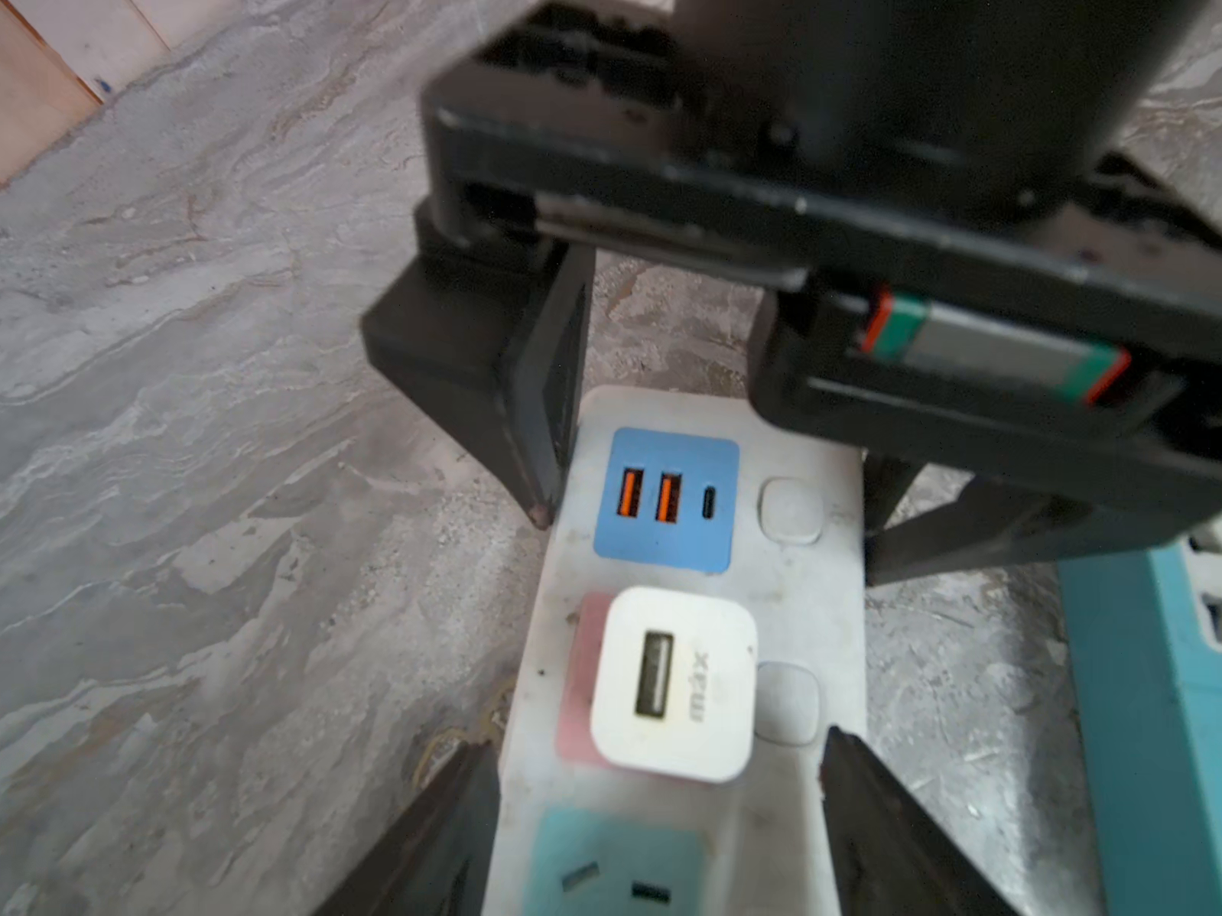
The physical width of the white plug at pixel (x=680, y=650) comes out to 3 cm.
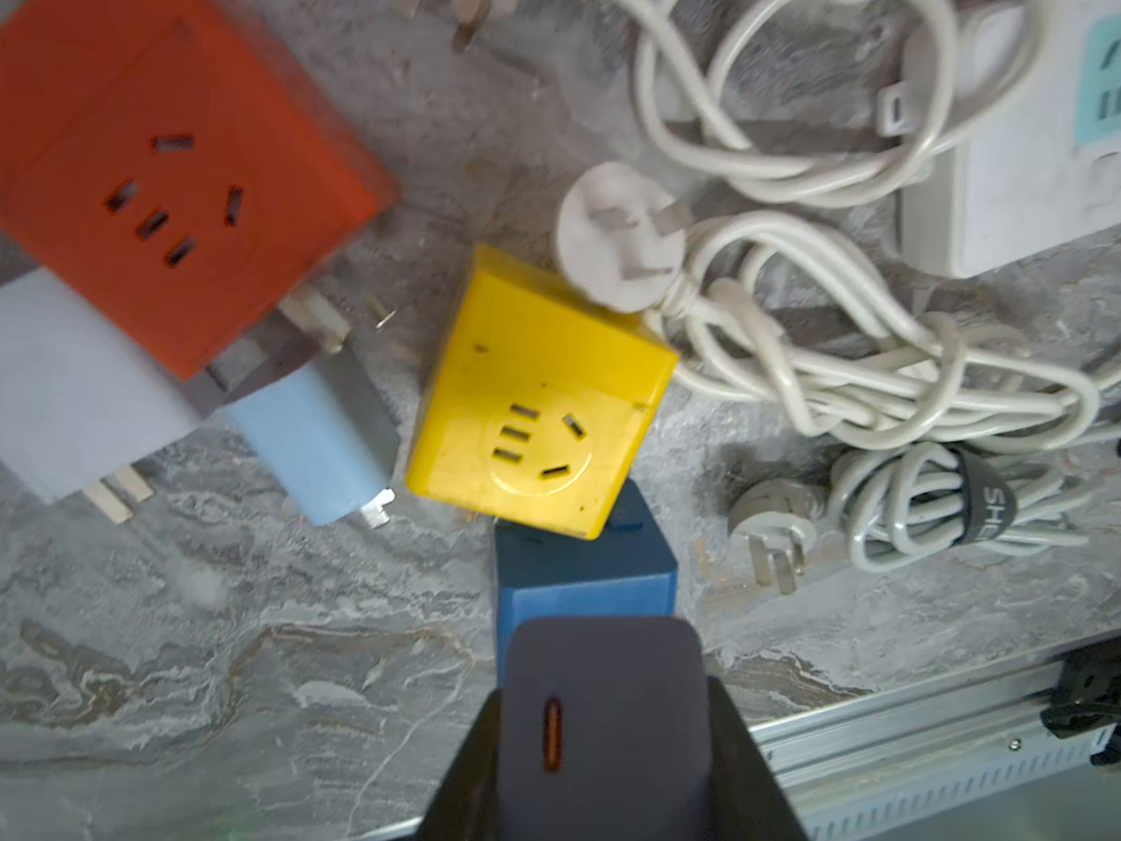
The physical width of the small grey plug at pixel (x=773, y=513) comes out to 4 cm.
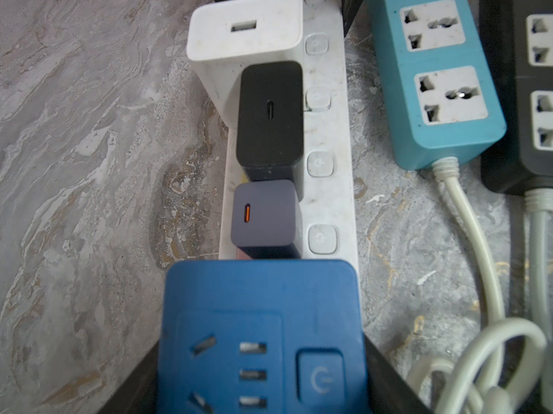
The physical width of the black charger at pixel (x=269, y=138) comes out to 3 cm.
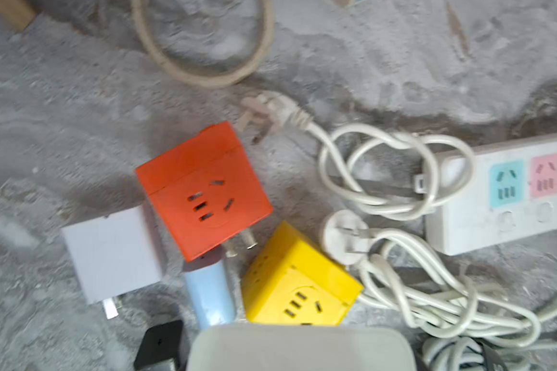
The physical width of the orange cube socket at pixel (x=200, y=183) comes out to 6 cm.
